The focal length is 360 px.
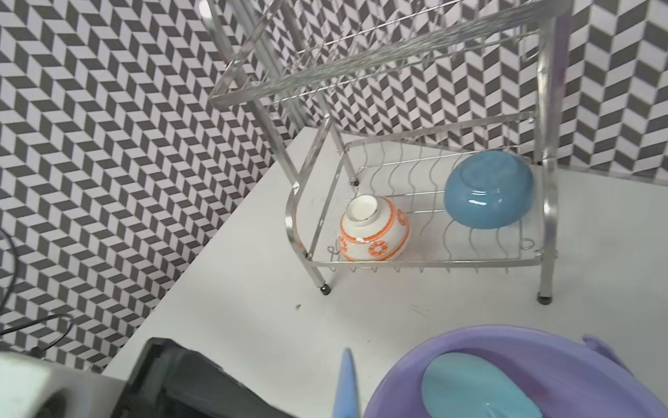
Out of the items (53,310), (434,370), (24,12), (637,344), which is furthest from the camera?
(53,310)

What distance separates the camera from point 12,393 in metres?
0.099

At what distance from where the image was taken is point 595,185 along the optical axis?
0.522m

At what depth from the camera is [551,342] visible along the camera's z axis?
0.252 m

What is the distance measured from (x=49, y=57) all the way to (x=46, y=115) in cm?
8.4

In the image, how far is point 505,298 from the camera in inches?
18.22

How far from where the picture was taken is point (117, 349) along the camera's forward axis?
70.5cm

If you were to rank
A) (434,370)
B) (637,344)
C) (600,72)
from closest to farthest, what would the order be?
(434,370) < (637,344) < (600,72)

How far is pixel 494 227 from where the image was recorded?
1.575 ft

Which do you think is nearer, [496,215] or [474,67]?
[496,215]

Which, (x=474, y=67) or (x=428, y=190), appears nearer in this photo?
(x=474, y=67)

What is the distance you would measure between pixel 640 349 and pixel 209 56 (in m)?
0.821

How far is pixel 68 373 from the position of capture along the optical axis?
0.373ft

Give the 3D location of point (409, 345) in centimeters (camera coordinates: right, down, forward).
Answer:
(10.0, 17.1, 46.5)

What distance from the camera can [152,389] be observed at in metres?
0.148

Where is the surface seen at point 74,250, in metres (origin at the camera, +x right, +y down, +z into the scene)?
(-0.495, 0.075, 0.632)

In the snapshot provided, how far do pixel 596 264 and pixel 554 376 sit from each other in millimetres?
247

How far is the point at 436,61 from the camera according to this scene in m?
0.585

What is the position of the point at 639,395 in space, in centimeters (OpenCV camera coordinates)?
(18.7, 10.8, 22.1)

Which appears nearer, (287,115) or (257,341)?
(257,341)

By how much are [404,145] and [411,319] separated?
344 mm

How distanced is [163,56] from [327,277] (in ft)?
1.668

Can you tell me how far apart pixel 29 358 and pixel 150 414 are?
0.056m
